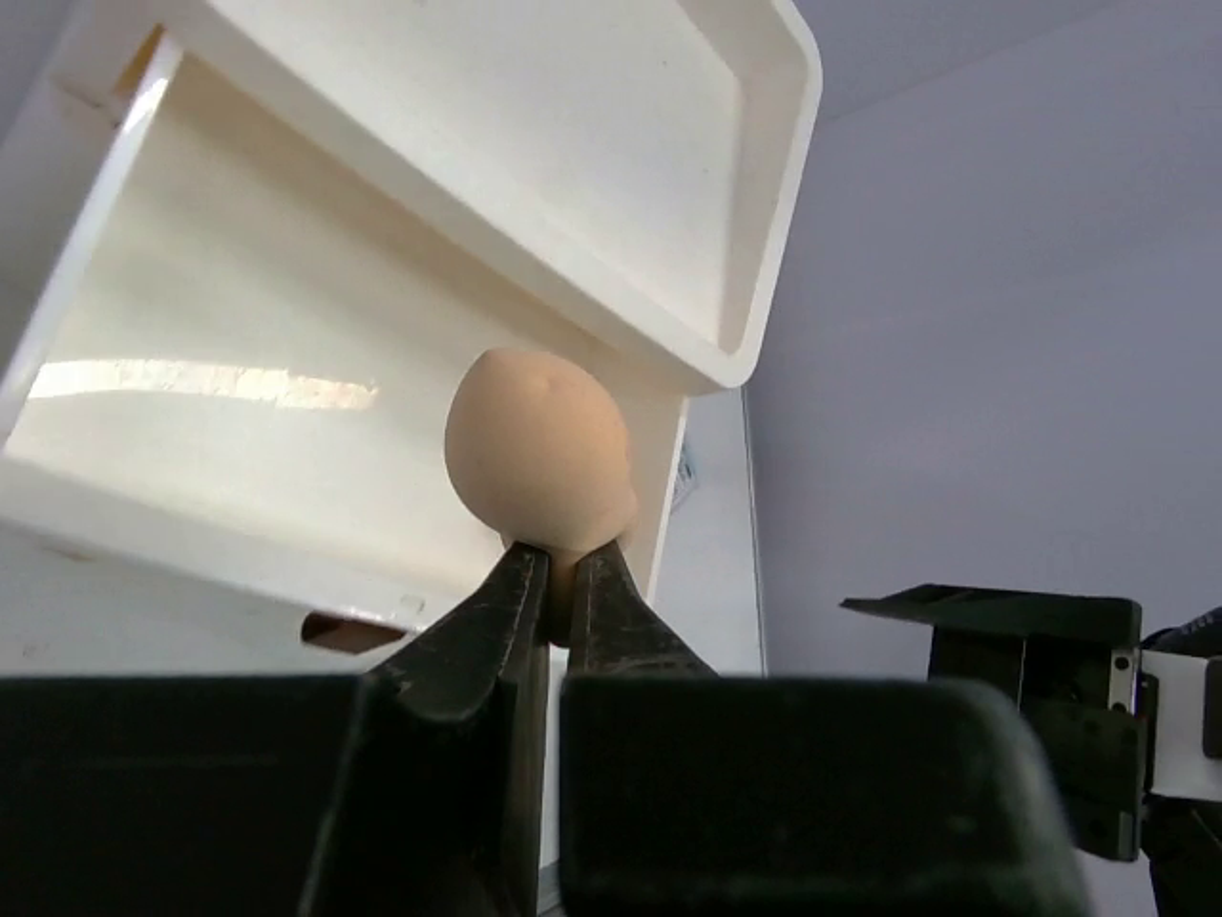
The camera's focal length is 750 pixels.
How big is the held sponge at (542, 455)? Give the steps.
Actual size: about 4.0 cm
Edge pixels: (450, 409), (636, 502)
Size in pixels = sqrt((636 - 450)^2 + (502 - 409)^2) = 208 px
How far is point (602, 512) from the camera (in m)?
0.14
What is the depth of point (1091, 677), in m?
0.34
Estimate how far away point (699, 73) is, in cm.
36.9
